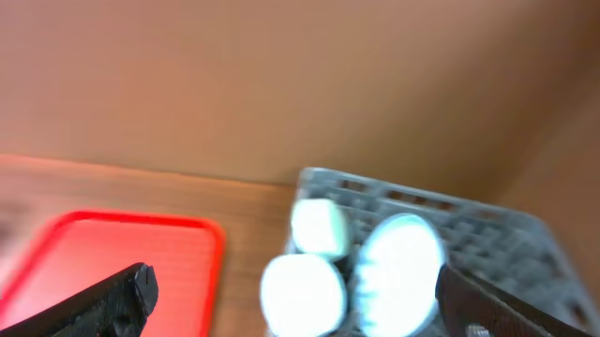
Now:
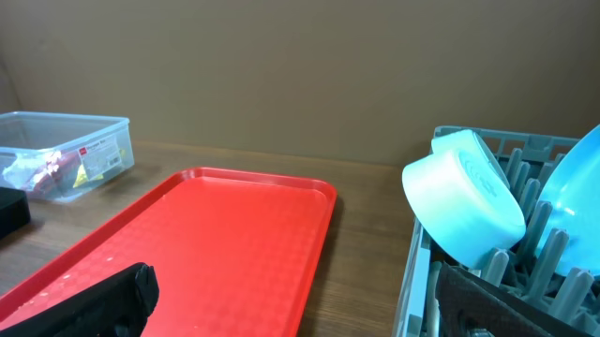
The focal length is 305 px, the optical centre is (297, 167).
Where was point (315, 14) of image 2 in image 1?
[192, 56]
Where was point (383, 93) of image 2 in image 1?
[265, 129]
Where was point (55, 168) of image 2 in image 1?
out of view
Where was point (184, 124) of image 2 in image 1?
[46, 141]
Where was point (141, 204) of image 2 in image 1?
[20, 277]
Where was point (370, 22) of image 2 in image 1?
[251, 72]
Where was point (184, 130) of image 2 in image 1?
[48, 146]
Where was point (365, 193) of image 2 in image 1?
[248, 225]
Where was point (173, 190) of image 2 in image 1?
[55, 245]
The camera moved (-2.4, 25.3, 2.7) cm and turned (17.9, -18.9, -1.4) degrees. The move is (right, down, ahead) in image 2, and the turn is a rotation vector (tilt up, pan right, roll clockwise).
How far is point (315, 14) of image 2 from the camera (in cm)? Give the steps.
Match in image 1: (192, 56)
Lens distortion: small
With the camera's turn undone = (192, 56) rotated by (-17.9, 18.9, 1.4) degrees = (301, 158)
Parallax in y = 158 - 14 = 144 px
Pixels from centre = 158 - 167 = -9 px
Depth = (focal length × move down - pixels from centre × move ahead) / parallax = (305 × 25.3 - (-9) × 2.7) / 144 = (7716.5 - (-24.3)) / 144 = 7740.8 / 144 = 53.8 cm
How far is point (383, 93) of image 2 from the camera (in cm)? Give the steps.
Match in image 1: (265, 129)
Lens distortion: small
With the camera's turn undone = (265, 129) rotated by (-17.9, 18.9, 1.4) degrees = (368, 227)
Parallax in y = 227 - 93 = 134 px
Pixels from centre = 227 - 167 = 60 px
Depth = (focal length × move down - pixels from centre × move ahead) / parallax = (305 × 25.3 - 60 × 2.7) / 134 = (7716.5 - 162) / 134 = 7554.5 / 134 = 56.4 cm
